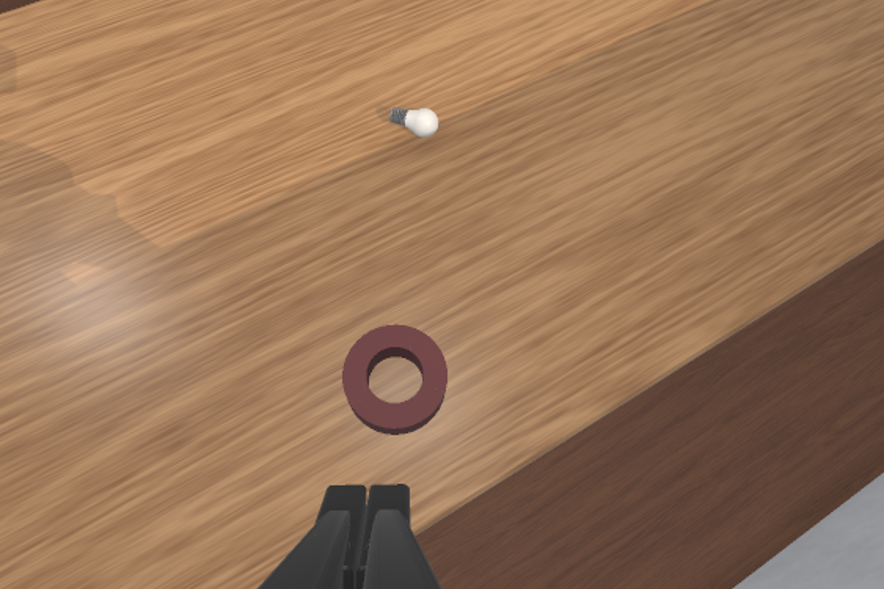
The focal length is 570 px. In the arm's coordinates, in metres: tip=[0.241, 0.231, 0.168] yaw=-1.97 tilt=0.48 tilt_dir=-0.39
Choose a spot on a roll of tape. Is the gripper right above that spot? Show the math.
Roll of tape: pixel (382, 351)
Spot straight below the gripper: (390, 530)
Error right in the image ≈ -0.004 m
Error up in the image ≈ 0.093 m
Image right, in the arm's axes = (cos(yaw), sin(yaw)) = (cos(-1.97), sin(-1.97)) = (-0.389, -0.921)
Image up, in the arm's axes = (-sin(yaw), cos(yaw)) = (0.921, -0.389)
Move = error right · image right + error up · image up = -0.004 · (-0.389, -0.921) + 0.093 · (0.921, -0.389) = (0.087, -0.032) m
Target = tip + move = (0.241, 0.231) + (0.087, -0.032) = (0.328, 0.199) m
Distance to move = √(0.087² + (-0.032)²) = 0.093 m
Lined up (within 0.02 m)? 0.093 ≥ 0.02, so no
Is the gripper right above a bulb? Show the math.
Bulb: pixel (416, 120)
Spot straight below the gripper: (390, 530)
Error right in the image ≈ 0.020 m
Error up in the image ≈ 0.262 m
Image right, in the arm's axes = (cos(yaw), sin(yaw)) = (cos(-1.97), sin(-1.97)) = (-0.389, -0.921)
Image up, in the arm's axes = (-sin(yaw), cos(yaw)) = (0.921, -0.389)
Move = error right · image right + error up · image up = 0.020 · (-0.389, -0.921) + 0.262 · (0.921, -0.389) = (0.234, -0.120) m
Target = tip + move = (0.241, 0.231) + (0.234, -0.120) = (0.475, 0.111) m
Distance to move = √(0.234² + (-0.120)²) = 0.263 m
Lined up (within 0.02 m)? 0.263 ≥ 0.02, so no
